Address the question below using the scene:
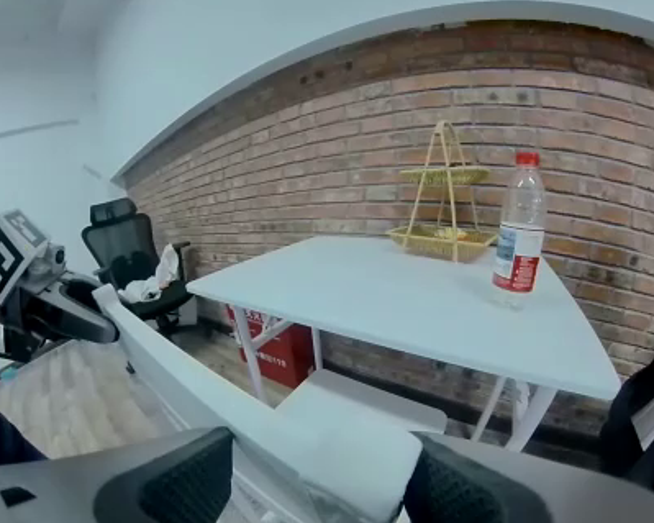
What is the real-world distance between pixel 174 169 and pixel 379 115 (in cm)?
140.2

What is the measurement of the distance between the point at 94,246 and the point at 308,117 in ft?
5.268

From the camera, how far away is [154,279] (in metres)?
1.579

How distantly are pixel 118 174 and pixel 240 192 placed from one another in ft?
5.652

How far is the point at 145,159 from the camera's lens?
5.678ft

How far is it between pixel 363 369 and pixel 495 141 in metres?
1.036

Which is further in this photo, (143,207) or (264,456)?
(143,207)

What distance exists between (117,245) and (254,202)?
1.159m

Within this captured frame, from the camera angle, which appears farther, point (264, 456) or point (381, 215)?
point (381, 215)

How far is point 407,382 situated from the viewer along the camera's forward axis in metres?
0.988

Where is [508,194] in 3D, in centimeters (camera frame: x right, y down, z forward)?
(25.8, -10.5, 31.8)

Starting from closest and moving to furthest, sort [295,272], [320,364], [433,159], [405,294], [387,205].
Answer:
1. [405,294]
2. [295,272]
3. [433,159]
4. [387,205]
5. [320,364]

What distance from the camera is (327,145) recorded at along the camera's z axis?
929mm

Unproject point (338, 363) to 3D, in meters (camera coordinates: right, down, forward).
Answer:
(0.061, 0.508, 1.179)

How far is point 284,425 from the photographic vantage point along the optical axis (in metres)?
0.076

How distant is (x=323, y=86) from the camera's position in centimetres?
86.6

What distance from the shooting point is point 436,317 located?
33.2 centimetres

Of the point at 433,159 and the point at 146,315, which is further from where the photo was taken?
the point at 146,315

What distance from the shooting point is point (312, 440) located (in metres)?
0.068

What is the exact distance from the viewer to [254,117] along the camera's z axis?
1.067 metres

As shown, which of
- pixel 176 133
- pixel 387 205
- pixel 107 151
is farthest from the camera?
pixel 107 151

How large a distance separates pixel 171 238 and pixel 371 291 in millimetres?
1911

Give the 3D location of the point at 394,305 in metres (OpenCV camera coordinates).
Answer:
(0.105, 0.067, 0.376)
